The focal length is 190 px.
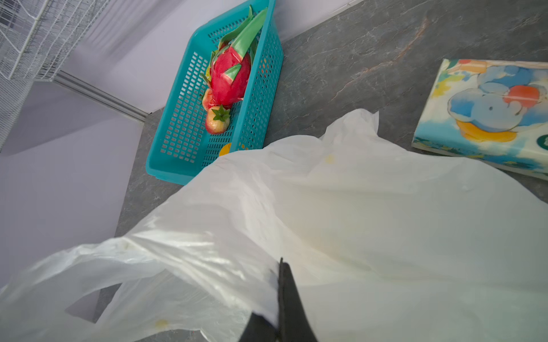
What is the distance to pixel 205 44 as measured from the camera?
0.476m

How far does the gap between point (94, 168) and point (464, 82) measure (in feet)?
3.019

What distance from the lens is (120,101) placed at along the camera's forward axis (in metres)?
0.720

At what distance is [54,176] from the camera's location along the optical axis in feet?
1.854

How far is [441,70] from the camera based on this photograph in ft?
0.711

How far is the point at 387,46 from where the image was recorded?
31.8cm

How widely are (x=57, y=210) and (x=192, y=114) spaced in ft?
1.619

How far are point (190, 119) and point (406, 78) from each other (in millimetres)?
455

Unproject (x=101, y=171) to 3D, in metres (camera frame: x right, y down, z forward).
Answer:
(-0.597, 0.023, 0.652)

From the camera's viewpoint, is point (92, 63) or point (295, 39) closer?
point (295, 39)

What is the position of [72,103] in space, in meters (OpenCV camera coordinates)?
(-0.668, -0.187, 0.625)

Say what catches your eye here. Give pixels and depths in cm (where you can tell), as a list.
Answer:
- teal basket (177,174)
- cartoon-printed packet (486,113): 18.2 cm
- dragon fruit (231,77): 39.2 cm

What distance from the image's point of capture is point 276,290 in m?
0.076

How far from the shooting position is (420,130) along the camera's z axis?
0.213 meters

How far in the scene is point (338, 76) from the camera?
1.151 ft

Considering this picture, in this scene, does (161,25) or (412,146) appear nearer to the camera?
(412,146)

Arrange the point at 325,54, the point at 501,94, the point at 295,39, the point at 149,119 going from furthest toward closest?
the point at 149,119
the point at 295,39
the point at 325,54
the point at 501,94

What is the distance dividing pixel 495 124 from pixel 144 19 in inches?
25.70
